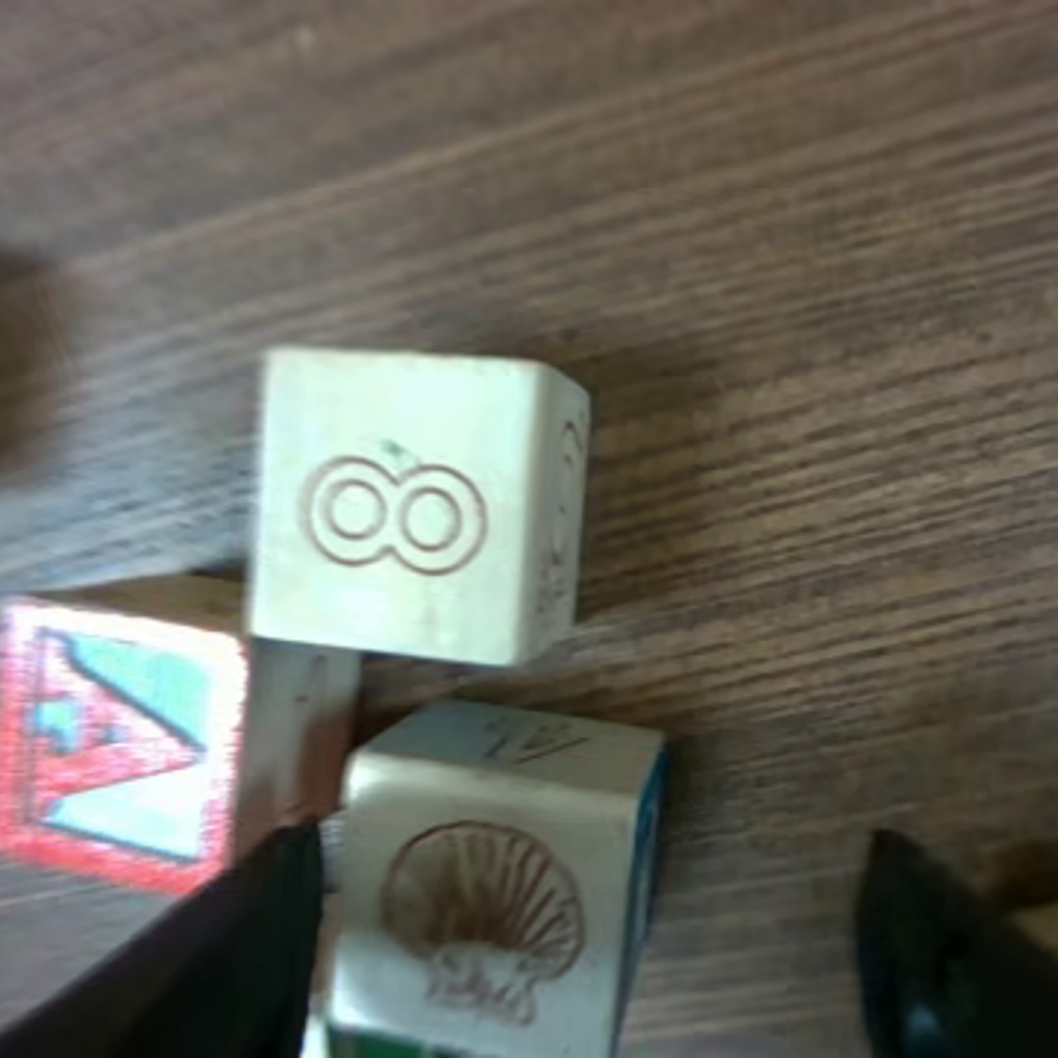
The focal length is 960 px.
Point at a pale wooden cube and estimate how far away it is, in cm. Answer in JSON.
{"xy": [418, 445], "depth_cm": 9.6}
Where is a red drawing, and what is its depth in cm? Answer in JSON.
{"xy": [477, 900], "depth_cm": 9.6}
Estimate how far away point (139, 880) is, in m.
0.105
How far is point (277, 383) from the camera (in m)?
0.099
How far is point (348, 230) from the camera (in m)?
0.130
